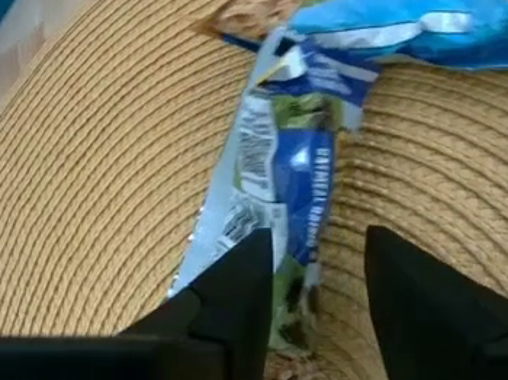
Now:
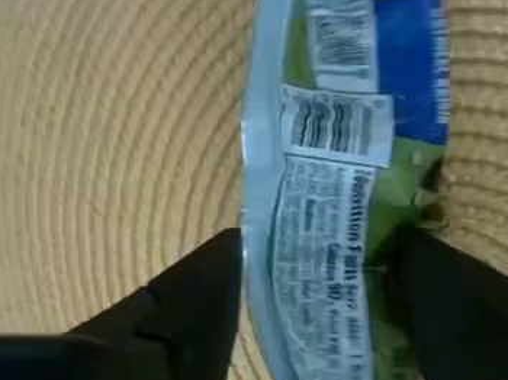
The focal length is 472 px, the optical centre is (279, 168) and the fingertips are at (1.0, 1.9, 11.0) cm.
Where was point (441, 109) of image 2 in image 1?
[311, 233]
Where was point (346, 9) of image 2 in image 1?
[258, 131]
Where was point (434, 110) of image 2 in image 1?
[306, 233]
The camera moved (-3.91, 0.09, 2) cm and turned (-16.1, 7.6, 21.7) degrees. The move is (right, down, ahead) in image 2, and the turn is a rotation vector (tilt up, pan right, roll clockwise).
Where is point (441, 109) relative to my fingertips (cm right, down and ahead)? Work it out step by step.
Same point in image 1: (311, 233)
Lens distortion: small
With the camera's turn undone = (311, 233) rotated by (16.1, -7.6, -21.7) degrees = (246, 98)
Disparity in x = 246 - 441 = -195 px
Pixels from centre = 246 - 279 = -33 px
Depth = (focal length × move right - pixels from centre × move ahead) / disparity = (472 × (-3.91) - (-33) × 2) / (-195) = (-1845.52 - (-66)) / (-195) = -1779.52 / (-195) = 9.1 cm
Right of the camera = (x - centre x) × depth / focal length = (441 - 279) × 9.1 / 472 = 3.1 cm
Down from the camera = (y - centre y) × depth / focal length = (109 - 168) × 9.1 / 472 = -1.1 cm
Offset = (right, down, depth) - fingertips = (3.1, -1.1, 9.1) - (1.0, 1.9, 11.0) = (2.1, -3.0, -1.9) cm
Would the fingertips close on that exact spot? no
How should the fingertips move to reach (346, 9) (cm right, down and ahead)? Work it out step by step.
Same point in image 1: (258, 131)
Lens distortion: small
With the camera's turn undone = (258, 131) rotated by (16.1, -7.6, -21.7) degrees = (153, 16)
Disparity in x = 153 - 346 = -193 px
Pixels from centre = 153 - 279 = -126 px
Depth = (focal length × move right - pixels from centre × move ahead) / disparity = (472 × (-3.91) - (-126) × 2) / (-193) = (-1845.52 - (-252)) / (-193) = -1593.52 / (-193) = 8.3 cm
Right of the camera = (x - centre x) × depth / focal length = (346 - 279) × 8.3 / 472 = 1.2 cm
Down from the camera = (y - centre y) × depth / focal length = (9 - 168) × 8.3 / 472 = -2.8 cm
Offset = (right, down, depth) - fingertips = (1.2, -2.8, 8.3) - (1.0, 1.9, 11.0) = (0.2, -4.7, -2.7) cm
Would the fingertips close on that exact spot? no
